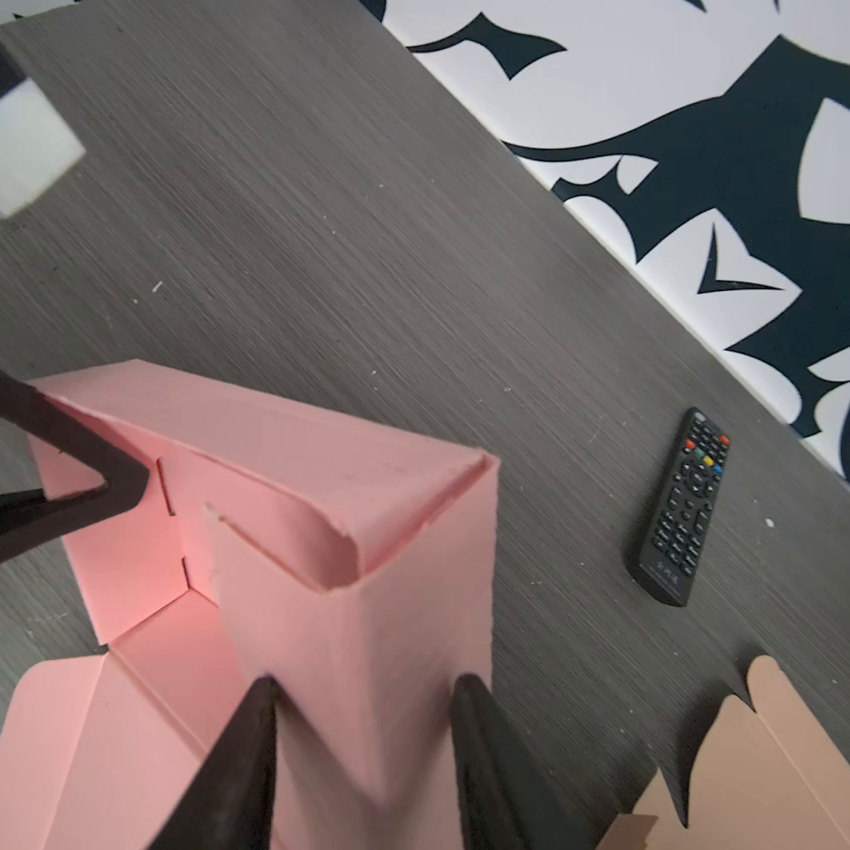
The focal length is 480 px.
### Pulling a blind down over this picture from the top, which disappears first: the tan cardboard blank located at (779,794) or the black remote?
The black remote

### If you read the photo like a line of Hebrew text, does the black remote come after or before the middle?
Before

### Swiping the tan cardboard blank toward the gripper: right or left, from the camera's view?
Left

